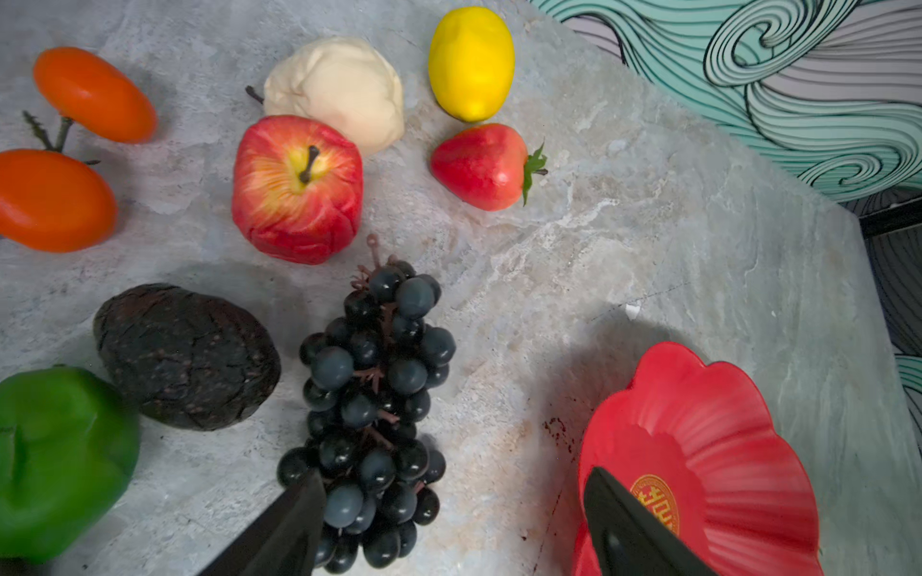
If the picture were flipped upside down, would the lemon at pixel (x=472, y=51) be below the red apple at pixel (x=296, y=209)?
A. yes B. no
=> A
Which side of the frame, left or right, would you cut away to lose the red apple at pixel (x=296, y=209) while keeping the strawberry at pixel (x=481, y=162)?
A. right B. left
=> B
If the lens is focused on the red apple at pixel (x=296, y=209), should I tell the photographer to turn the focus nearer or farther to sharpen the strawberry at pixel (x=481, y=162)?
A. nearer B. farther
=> B
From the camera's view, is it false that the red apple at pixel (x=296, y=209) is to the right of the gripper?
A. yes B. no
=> A
